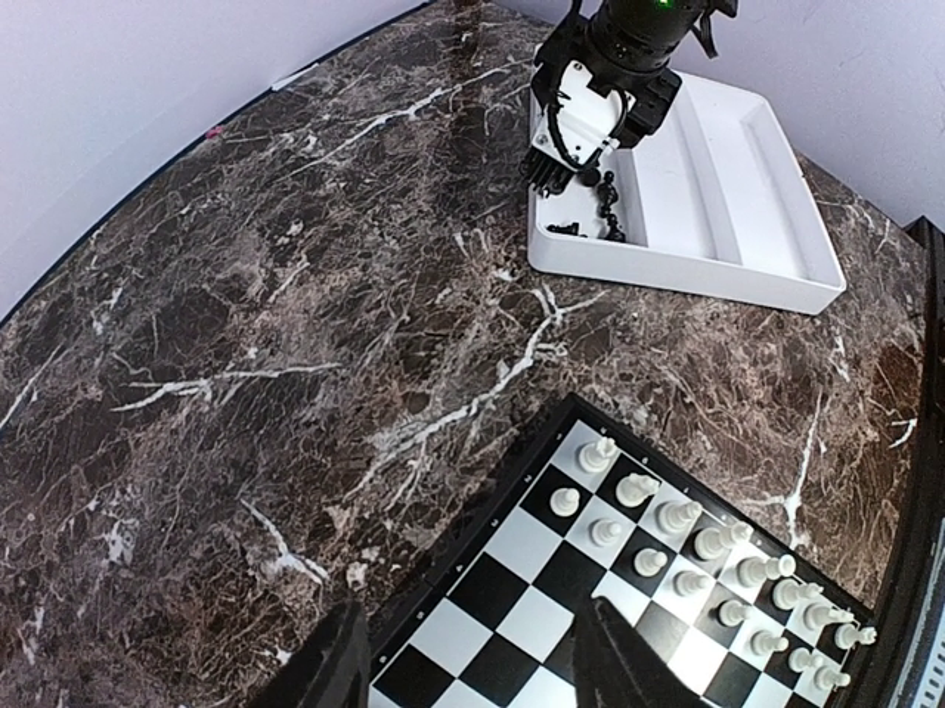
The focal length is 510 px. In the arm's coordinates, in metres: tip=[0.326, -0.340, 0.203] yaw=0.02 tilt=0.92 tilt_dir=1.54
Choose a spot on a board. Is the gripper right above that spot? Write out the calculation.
Board: pixel (483, 640)
Where the gripper would land: (448, 614)
Error right in the image ≈ 0.018 m
Error up in the image ≈ -0.014 m
Image right, in the arm's axes = (cos(yaw), sin(yaw)) = (cos(0.02), sin(0.02)) = (1.000, 0.020)
Image up, in the arm's axes = (-sin(yaw), cos(yaw)) = (-0.020, 1.000)
Move = error right × image right + error up × image up = 0.018 × (1.000, 0.020) + (-0.014) × (-0.020, 1.000) = (0.018, -0.014) m
New position = tip + move = (0.326, -0.340) + (0.018, -0.014) = (0.344, -0.354) m
Distance to move = √(0.018² + (-0.014)²) = 0.023 m
Lined up (within 0.02 m)? 0.023 ≥ 0.02, so no
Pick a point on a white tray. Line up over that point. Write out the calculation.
White tray: pixel (716, 213)
Where the gripper would land: (448, 614)
Error right in the image ≈ 0.223 m
Error up in the image ≈ 0.288 m
Image right, in the arm's axes = (cos(yaw), sin(yaw)) = (cos(0.02), sin(0.02)) = (1.000, 0.020)
Image up, in the arm's axes = (-sin(yaw), cos(yaw)) = (-0.020, 1.000)
Move = error right × image right + error up × image up = 0.223 × (1.000, 0.020) + 0.288 × (-0.020, 1.000) = (0.217, 0.292) m
New position = tip + move = (0.326, -0.340) + (0.217, 0.292) = (0.543, -0.048) m
Distance to move = √(0.217² + 0.292²) = 0.364 m
Lined up before the move (within 0.02 m)? 0.364 ≥ 0.02, so no
